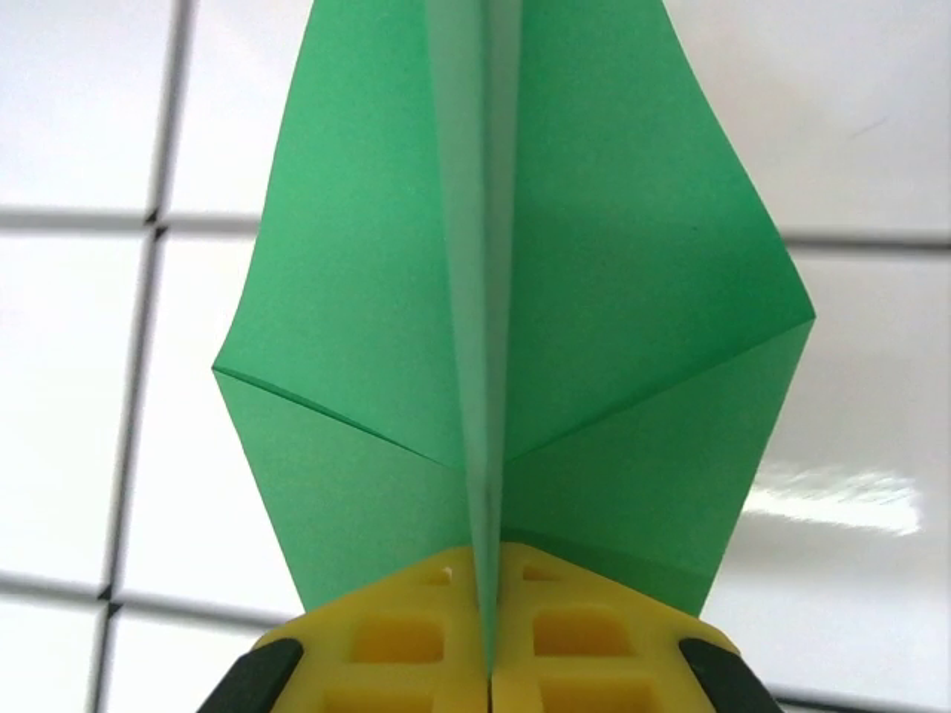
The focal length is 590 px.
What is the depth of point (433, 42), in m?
0.088
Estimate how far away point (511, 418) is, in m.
0.088
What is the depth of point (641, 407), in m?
0.089
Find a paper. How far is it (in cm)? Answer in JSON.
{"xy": [523, 320], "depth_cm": 8.8}
